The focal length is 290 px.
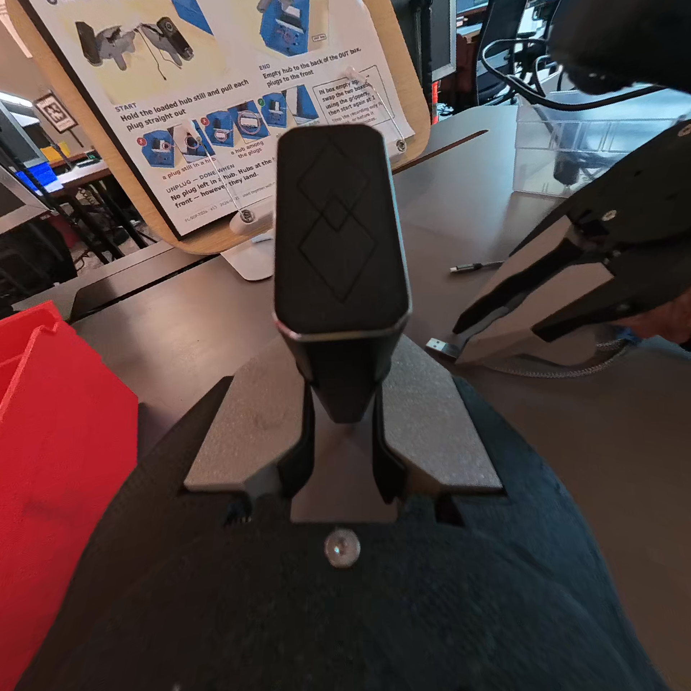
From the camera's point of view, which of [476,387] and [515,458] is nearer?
[515,458]

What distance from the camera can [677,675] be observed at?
0.107 m

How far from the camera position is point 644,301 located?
12.3 centimetres

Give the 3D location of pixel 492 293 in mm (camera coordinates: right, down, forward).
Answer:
(103, -36, 203)

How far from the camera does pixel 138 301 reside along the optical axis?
40.0 cm

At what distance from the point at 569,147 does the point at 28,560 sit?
510 millimetres

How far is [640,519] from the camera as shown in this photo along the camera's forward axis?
13.8 cm

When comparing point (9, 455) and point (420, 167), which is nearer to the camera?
point (9, 455)

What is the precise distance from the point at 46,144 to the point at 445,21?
159.76 inches

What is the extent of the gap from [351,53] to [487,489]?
41.7 cm

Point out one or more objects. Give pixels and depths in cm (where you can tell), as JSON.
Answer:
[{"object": "instruction board", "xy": [224, 104], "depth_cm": 26.7}, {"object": "clear plastic bin", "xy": [560, 149]}, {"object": "red box", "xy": [56, 448], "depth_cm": 15.0}, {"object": "black USB hub", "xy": [338, 231], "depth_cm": 5.6}]

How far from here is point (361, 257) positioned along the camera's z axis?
5.4cm

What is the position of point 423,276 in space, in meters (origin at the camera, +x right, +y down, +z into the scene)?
(0.081, -0.072, 0.302)

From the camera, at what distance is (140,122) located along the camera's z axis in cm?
24.5

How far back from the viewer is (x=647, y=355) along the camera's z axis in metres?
0.192

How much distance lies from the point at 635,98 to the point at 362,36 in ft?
0.871

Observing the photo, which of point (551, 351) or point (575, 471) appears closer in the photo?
point (575, 471)

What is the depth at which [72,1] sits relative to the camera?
0.729ft
